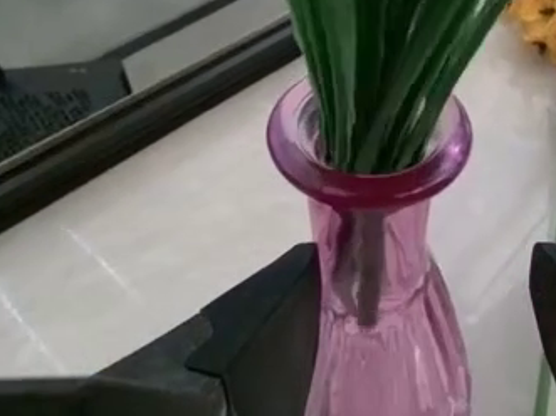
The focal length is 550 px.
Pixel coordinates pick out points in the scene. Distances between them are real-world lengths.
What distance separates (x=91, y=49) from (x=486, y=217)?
181.1cm

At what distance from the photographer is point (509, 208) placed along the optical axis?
0.826 ft

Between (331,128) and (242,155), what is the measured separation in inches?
8.12

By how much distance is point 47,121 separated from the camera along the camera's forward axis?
0.76 meters

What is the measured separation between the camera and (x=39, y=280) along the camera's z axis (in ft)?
0.86

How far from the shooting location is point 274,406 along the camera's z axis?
0.257 feet

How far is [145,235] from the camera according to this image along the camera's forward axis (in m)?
0.27

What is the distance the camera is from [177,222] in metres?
0.27

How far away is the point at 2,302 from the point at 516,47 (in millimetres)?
316

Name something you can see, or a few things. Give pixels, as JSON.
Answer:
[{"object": "pink glass vase", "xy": [372, 322]}]

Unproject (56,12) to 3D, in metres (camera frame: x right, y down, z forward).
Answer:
(-0.755, -0.682, 2.006)

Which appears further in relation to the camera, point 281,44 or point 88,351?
point 281,44

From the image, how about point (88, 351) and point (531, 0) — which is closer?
point (88, 351)

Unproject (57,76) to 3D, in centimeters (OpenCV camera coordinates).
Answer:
(-30.3, -18.7, 81.9)

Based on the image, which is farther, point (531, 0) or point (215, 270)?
point (531, 0)

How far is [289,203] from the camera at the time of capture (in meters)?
0.27

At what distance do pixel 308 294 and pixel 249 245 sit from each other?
0.17 metres

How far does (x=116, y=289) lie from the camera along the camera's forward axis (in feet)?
0.83
